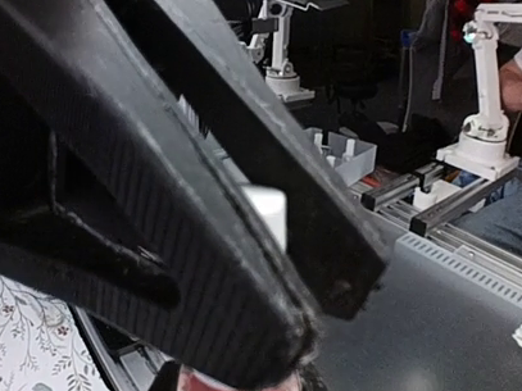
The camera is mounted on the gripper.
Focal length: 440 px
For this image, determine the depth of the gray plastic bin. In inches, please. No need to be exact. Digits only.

33

